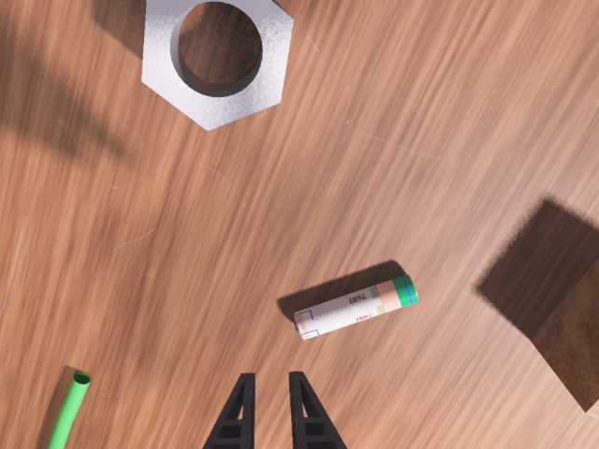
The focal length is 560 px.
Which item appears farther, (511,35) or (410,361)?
(410,361)

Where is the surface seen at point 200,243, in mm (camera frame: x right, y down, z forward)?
(-35, 7, 196)

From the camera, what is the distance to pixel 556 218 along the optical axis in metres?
0.203

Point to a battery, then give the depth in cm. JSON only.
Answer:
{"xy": [356, 307], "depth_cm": 20.0}

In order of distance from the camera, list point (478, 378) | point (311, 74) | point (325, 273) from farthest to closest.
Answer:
point (478, 378) > point (325, 273) > point (311, 74)

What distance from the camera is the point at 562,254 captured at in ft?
0.685

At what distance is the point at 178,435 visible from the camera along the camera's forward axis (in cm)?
23.0

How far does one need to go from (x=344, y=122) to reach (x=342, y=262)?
0.168ft

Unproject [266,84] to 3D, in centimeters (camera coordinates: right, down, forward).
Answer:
(-0.9, -3.9, 15.5)

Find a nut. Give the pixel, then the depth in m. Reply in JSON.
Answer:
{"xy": [204, 94], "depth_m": 0.157}

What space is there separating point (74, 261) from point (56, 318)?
0.025m

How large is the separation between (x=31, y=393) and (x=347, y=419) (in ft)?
0.415

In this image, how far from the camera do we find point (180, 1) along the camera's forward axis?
0.145 meters

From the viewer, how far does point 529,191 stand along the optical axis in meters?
0.197

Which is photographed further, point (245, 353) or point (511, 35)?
point (245, 353)

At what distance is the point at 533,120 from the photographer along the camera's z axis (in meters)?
0.187

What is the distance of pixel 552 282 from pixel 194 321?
0.135 m

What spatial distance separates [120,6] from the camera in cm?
16.3

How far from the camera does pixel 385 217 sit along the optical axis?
7.76 inches
